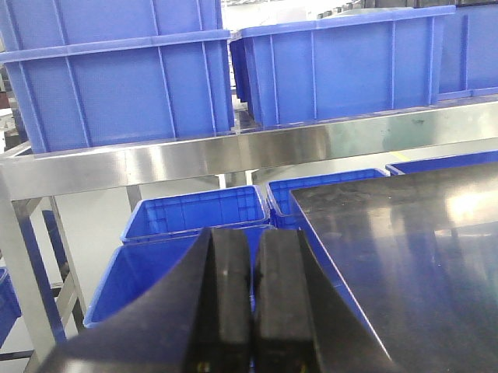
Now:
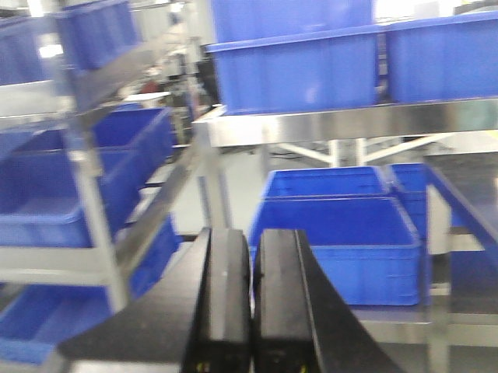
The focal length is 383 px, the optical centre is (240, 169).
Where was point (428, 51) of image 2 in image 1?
[289, 63]
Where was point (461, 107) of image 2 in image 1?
[329, 131]
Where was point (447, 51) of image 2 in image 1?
[310, 63]
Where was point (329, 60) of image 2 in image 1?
[169, 74]
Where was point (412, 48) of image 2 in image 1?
[270, 59]
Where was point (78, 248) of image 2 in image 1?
out of view
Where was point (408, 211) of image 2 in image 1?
hidden
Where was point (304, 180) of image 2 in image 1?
[180, 208]
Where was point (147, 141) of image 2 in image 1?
out of view
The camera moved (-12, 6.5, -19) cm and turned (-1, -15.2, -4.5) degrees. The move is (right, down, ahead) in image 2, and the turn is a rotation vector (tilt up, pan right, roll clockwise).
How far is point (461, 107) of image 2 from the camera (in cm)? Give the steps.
In image 1: (329, 131)
Lens distortion: small
With the camera's turn undone = (329, 131) rotated by (1, 15.2, 4.5) degrees = (450, 132)
Disparity in y = 132 - 107 = 25 px
Pixels from centre = 132 - 169 = -37 px
Depth = (focal length * move down - pixels from centre * move ahead) / disparity = (383 * 6.5 - (-37) * (-19)) / 25 = (2489.5 - 703) / 25 = 1786.5 / 25 = 71.5 cm
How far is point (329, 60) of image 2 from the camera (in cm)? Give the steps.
In image 1: (169, 74)
Lens distortion: small
With the camera's turn undone = (169, 74) rotated by (1, 15.2, 4.5) degrees = (279, 67)
Disparity in x = 279 - 329 = -50 px
Pixels from centre = 279 - 240 = 39 px
Depth = (focal length * move right - pixels from centre * move ahead) / disparity = (383 * (-12) - 39 * (-19)) / (-50) = (-4596 - (-741)) / (-50) = -3855 / (-50) = 77.1 cm
